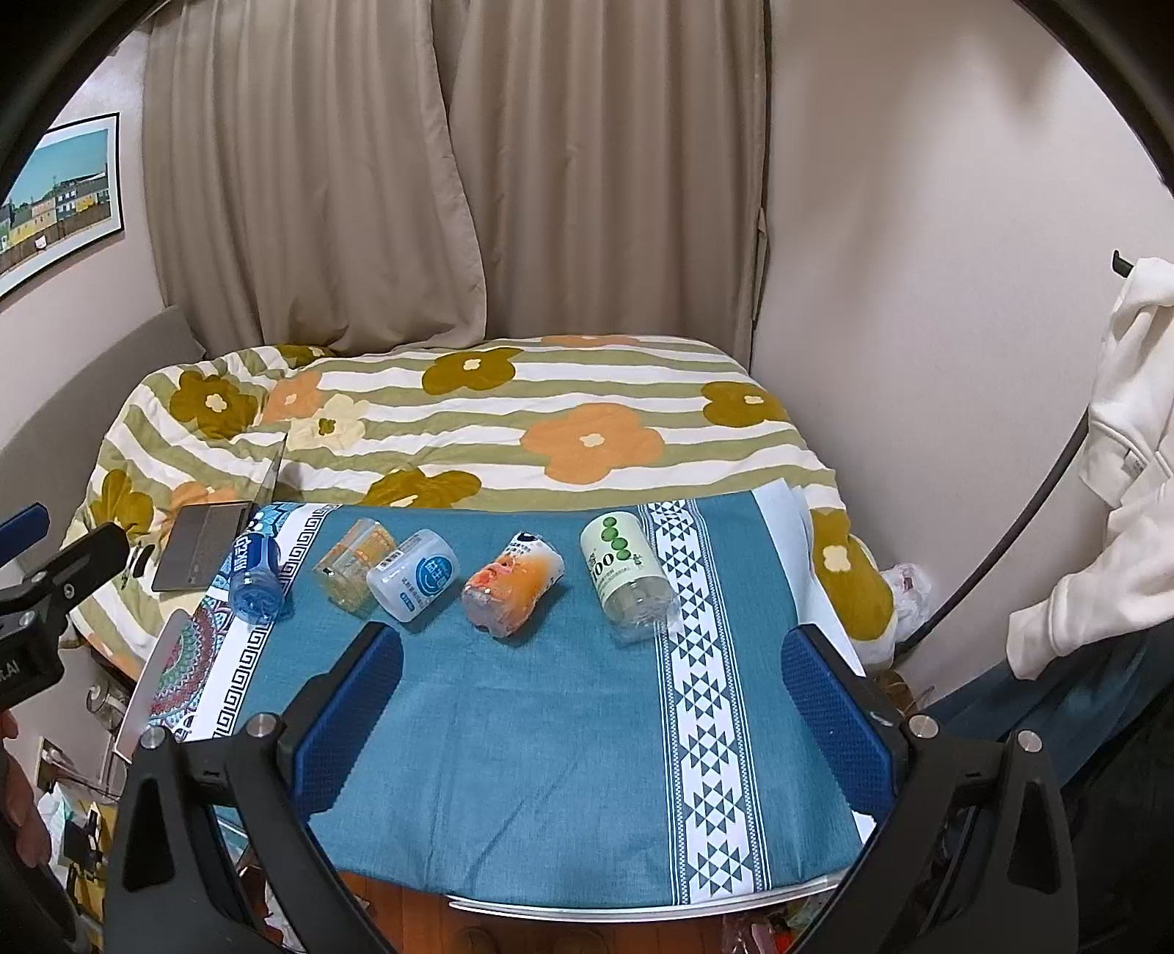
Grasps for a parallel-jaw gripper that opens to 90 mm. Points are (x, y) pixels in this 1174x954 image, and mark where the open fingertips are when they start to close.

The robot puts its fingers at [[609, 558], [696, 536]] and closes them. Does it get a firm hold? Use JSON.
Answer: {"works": false, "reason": "finger_hits_object"}

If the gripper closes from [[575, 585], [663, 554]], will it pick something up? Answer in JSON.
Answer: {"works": true}

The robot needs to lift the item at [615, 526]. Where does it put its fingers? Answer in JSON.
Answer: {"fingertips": [[577, 590], [663, 557]]}

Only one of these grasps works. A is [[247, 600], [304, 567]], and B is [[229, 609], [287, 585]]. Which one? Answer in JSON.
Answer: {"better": "B", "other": "finger_hits_object"}

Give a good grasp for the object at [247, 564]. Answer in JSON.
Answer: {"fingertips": [[227, 600], [293, 570]]}

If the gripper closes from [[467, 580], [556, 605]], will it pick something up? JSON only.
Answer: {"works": true}

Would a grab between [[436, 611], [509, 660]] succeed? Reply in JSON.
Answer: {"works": false, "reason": "misses"}

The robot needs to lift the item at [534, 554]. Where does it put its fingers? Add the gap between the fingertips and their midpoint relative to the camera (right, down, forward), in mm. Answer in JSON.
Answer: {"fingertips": [[489, 557], [569, 597]], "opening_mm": 89, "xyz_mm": [-53, 68, 398]}

